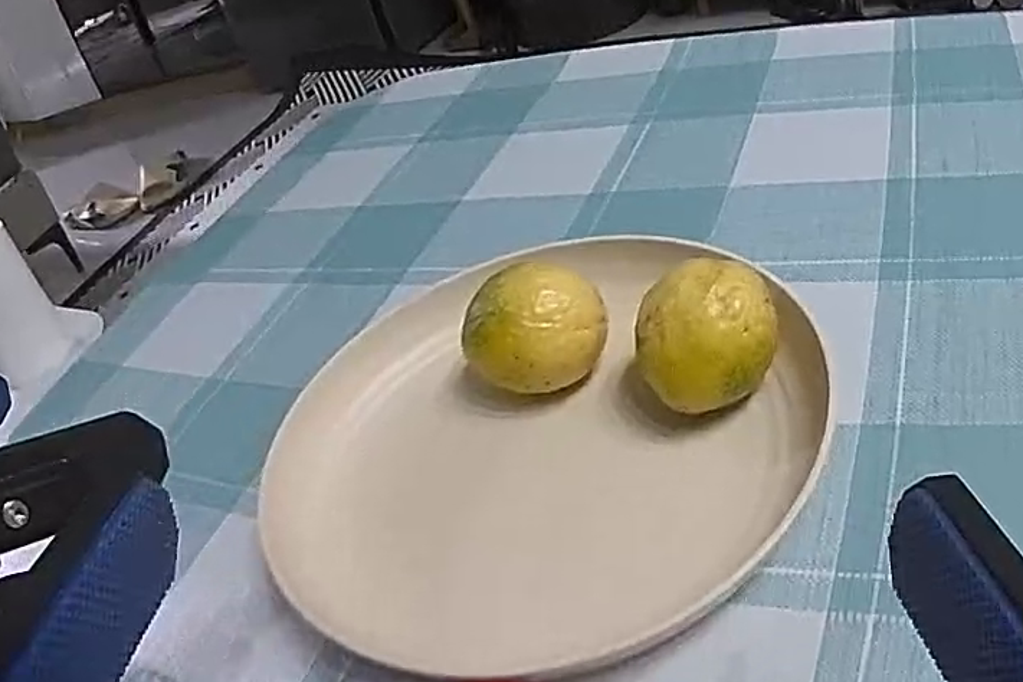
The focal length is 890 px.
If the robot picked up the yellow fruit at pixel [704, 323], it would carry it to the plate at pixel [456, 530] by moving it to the left in the frame.
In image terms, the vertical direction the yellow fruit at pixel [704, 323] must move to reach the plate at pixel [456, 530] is down.
